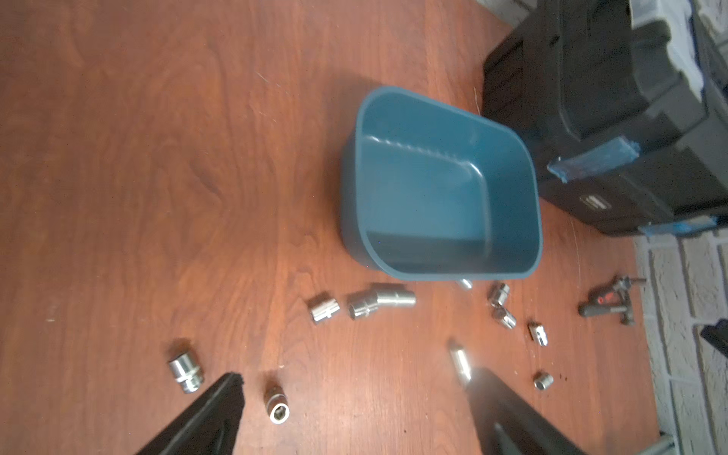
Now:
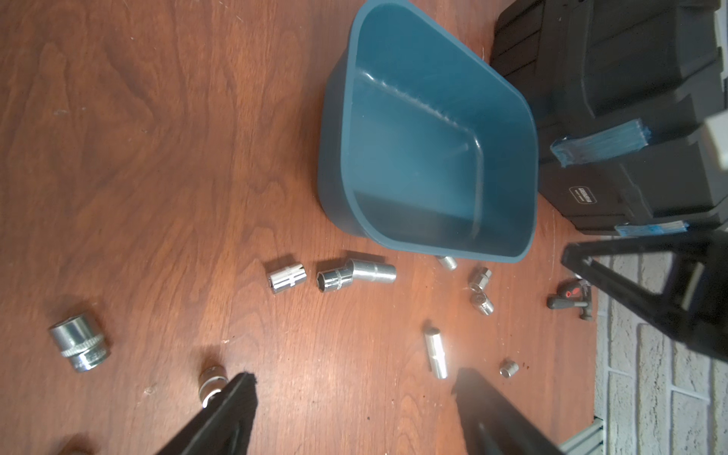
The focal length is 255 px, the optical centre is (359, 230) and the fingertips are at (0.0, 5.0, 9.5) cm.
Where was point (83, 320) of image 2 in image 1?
[188, 355]
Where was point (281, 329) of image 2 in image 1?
[323, 354]
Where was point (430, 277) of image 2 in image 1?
[449, 298]
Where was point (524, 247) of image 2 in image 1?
[533, 261]
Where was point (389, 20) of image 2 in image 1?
[387, 103]
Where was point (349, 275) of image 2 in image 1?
[374, 303]
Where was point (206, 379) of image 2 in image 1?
[270, 397]
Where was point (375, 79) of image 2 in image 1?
[380, 139]
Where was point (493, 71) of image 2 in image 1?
[480, 118]
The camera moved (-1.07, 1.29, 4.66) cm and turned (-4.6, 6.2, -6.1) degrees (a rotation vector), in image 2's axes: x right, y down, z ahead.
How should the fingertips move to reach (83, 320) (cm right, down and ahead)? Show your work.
Same point in image 1: (188, 355)
Lens distortion: small
Without the rotation = (188, 355) rotated by (4.6, -6.2, 6.1) degrees = (139, 319)
Shift in x = 139 − 83 = 56 px
Pixels from centre = 139 − 359 = -220 px
Depth = (focal length × move right − pixels from centre × move ahead) ÷ shift = (255 × (-1.07) − (-220) × 4.66) ÷ 56 = (-272.85 − (-1025.2)) ÷ 56 = 752.35 ÷ 56 = 13.4 cm
Right of the camera ≈ -14.6 cm
Down from the camera ≈ 4.4 cm
From the fingertips = (right, down, depth) − fingertips = (-14.6, 4.4, 13.4) − (0.0, 5.0, 9.5) = (-14.6, -0.6, 3.9) cm
Between the fingers? no
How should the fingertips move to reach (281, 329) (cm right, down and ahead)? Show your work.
Same point in image 1: (323, 354)
Lens distortion: small
Without the rotation = (323, 354) rotated by (4.6, -6.2, 6.1) degrees = (284, 326)
Shift in x = 284 − 281 = 3 px, too small to triangulate
Depth ≈ 19.6 cm
Right of the camera ≈ -6.0 cm
Down from the camera ≈ 7.1 cm
From the fingertips = (right, down, depth) − fingertips = (-6.0, 7.1, 19.6) − (0.0, 5.0, 9.5) = (-6.0, 2.1, 10.1) cm
Between the fingers? no
